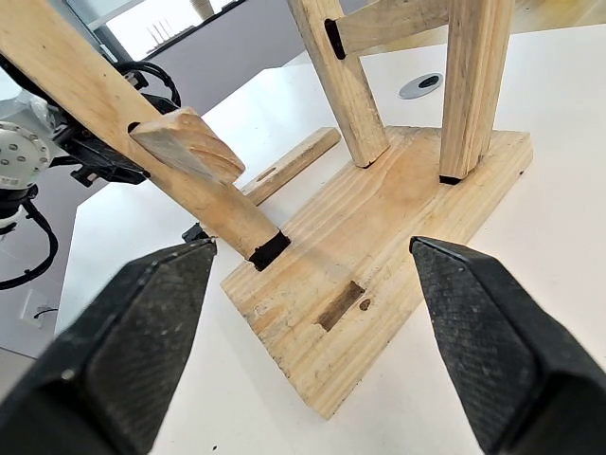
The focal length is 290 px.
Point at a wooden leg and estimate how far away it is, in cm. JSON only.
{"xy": [478, 28], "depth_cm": 14.5}
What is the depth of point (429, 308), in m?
0.090
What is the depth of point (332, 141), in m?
0.373
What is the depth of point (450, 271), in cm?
7.6
